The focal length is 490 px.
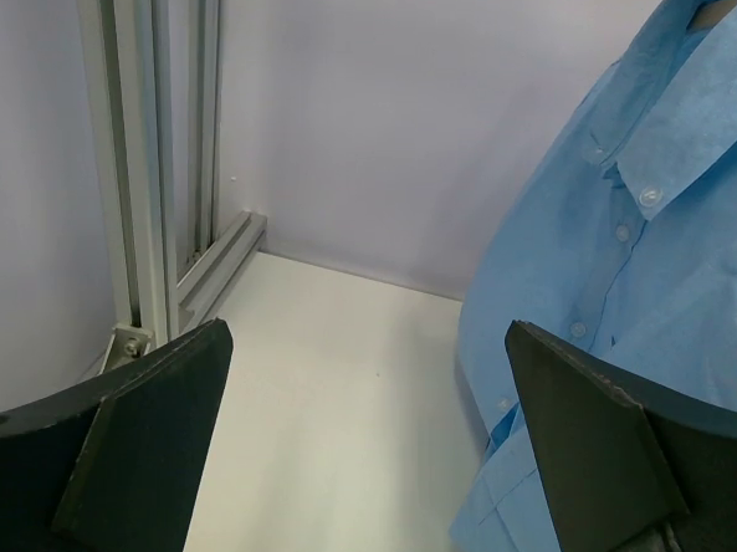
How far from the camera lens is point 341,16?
55.5 cm

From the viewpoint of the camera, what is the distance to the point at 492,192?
63.7 centimetres

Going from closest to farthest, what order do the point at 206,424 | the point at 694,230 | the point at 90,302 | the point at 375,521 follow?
1. the point at 206,424
2. the point at 694,230
3. the point at 375,521
4. the point at 90,302

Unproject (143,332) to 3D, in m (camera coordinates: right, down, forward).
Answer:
(-0.197, 0.050, 0.426)

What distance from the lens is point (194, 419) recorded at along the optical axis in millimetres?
122

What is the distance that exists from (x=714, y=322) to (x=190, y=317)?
0.454 metres

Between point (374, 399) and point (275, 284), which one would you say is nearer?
point (374, 399)

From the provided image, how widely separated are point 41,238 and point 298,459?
0.275 meters

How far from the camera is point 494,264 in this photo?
1.515 ft

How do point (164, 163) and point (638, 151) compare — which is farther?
point (164, 163)

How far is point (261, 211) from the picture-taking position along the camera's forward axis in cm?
71.3

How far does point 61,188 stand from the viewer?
0.368m

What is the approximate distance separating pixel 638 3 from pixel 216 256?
0.558 metres

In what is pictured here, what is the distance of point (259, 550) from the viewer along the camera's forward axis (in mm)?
363

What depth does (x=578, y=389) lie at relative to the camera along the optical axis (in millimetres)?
103

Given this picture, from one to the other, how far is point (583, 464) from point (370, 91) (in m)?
0.563

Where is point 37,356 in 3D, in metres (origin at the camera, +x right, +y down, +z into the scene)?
(-0.271, 0.066, 0.397)

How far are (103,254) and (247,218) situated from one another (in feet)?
0.939

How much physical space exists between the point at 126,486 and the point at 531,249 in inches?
15.00

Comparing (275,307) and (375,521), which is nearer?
(375,521)

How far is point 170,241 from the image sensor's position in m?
0.413

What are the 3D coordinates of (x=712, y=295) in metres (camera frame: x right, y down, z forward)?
(0.143, 0.008, 0.197)

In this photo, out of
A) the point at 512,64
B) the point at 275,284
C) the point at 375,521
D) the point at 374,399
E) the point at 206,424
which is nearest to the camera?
the point at 206,424
